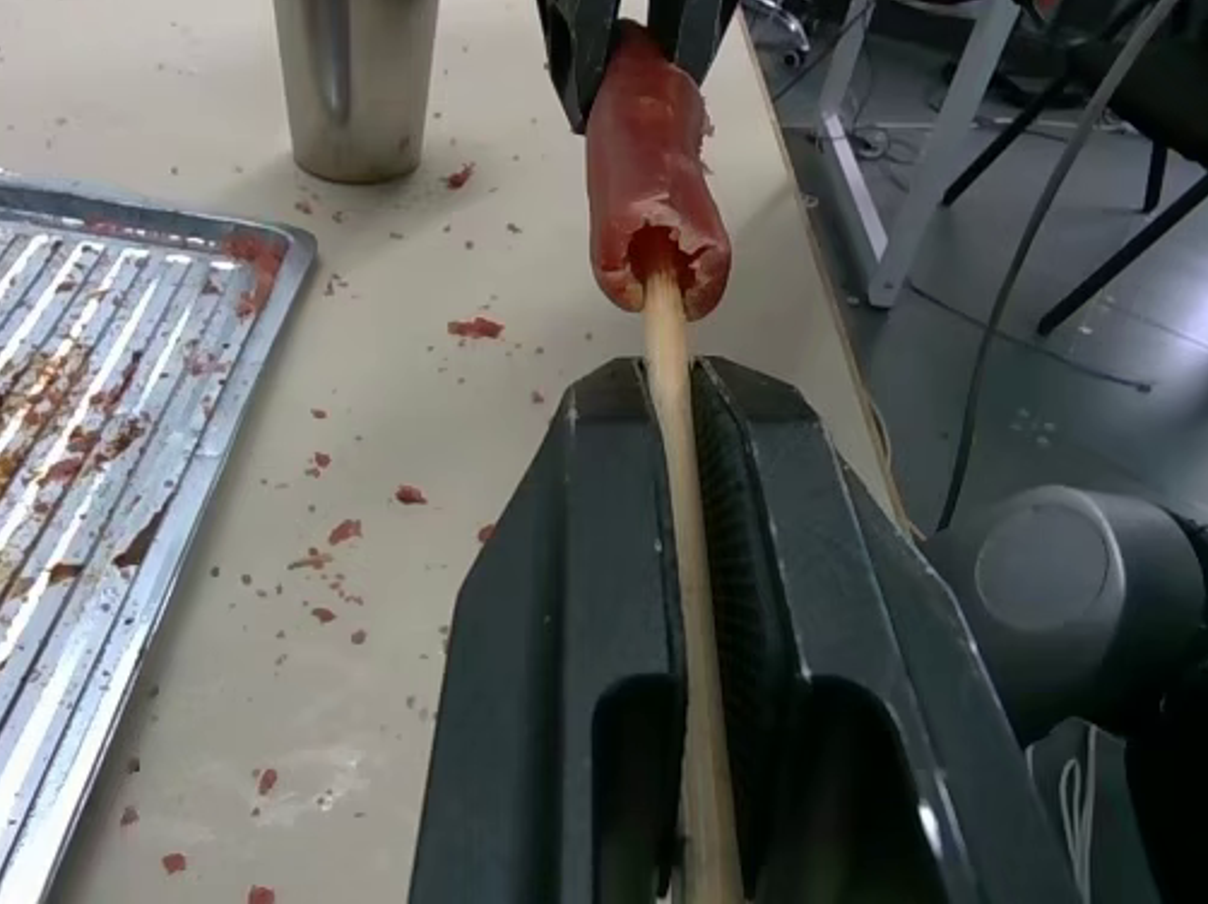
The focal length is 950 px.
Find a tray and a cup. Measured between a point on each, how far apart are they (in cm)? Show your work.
Tray: pixel (54, 345), depth ≈ 24.1 cm
Cup: pixel (352, 8), depth ≈ 30.0 cm
Gap in the image plane ≈ 12.4 cm
Depth gap = 30.0 - 24.1 = 5.9 cm
Straight-line distance = √(gap in the image plane² + depth gap²) = √(12.4² + 5.9²) = 13.7 cm
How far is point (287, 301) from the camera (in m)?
0.265
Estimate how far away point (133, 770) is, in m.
0.166
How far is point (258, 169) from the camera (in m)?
0.329
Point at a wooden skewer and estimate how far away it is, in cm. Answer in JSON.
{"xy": [711, 861], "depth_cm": 6.5}
